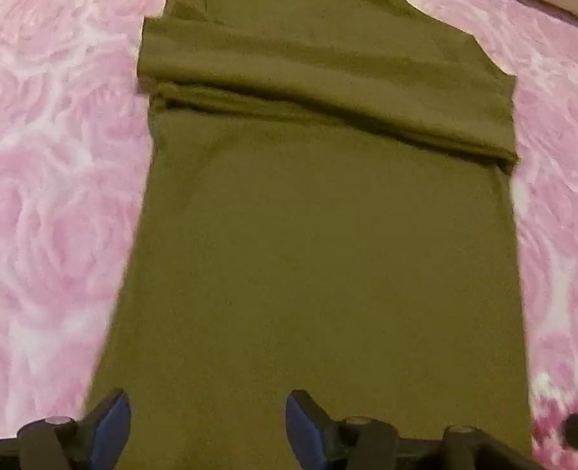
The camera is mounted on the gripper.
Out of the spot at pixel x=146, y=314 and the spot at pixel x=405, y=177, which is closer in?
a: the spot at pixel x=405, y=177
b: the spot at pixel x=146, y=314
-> b
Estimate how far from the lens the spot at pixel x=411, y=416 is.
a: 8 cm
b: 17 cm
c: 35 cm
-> c
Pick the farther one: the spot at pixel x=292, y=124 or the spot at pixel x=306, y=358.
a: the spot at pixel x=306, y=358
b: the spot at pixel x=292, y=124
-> b
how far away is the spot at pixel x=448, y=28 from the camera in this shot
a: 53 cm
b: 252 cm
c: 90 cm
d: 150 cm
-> a
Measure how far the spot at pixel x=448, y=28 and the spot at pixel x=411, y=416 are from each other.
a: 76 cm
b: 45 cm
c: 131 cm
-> b
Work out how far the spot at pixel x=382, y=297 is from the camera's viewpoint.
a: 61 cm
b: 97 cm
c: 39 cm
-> c
